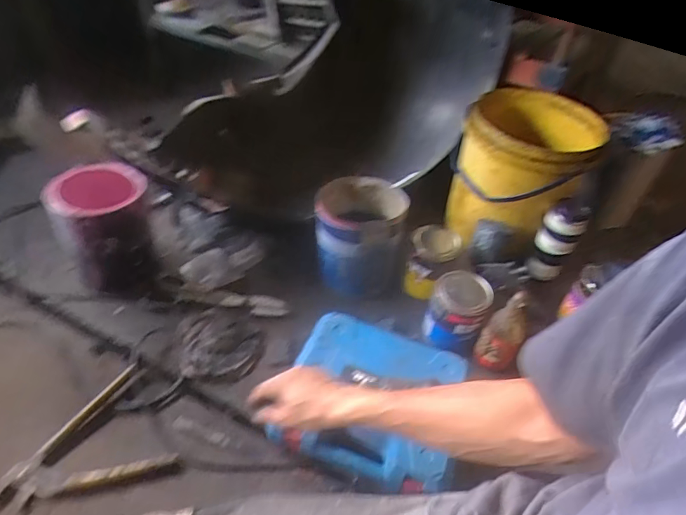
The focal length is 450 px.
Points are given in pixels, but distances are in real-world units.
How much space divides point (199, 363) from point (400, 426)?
1.392ft

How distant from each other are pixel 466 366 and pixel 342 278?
289mm

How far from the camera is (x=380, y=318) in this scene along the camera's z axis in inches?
35.93

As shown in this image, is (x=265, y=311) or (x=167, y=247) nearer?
(x=265, y=311)

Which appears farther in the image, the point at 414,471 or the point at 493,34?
the point at 493,34

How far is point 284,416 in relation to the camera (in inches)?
20.74

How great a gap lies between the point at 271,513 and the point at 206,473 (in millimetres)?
217

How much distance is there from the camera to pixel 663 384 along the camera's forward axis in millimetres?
242

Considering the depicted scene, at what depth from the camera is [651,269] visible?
270mm

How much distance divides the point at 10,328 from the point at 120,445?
320 millimetres

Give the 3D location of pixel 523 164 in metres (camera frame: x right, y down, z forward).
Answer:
(0.341, -0.175, 0.854)

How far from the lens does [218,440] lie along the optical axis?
703 mm

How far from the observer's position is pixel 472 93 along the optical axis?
106.8 cm

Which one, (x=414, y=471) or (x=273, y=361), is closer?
(x=414, y=471)

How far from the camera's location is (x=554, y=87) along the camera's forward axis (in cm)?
98.2

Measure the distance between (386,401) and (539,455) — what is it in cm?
15.7

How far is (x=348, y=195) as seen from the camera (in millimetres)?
917

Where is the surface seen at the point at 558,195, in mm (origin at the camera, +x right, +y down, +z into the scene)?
(426, -122, 893)

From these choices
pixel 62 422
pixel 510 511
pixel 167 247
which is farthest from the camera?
pixel 167 247

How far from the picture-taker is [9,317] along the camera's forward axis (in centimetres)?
82.6

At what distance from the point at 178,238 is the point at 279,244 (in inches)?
8.60

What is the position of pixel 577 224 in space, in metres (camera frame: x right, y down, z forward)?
(0.448, -0.062, 0.865)

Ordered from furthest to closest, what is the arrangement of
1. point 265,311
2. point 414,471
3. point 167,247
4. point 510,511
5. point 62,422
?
point 167,247 → point 265,311 → point 62,422 → point 414,471 → point 510,511
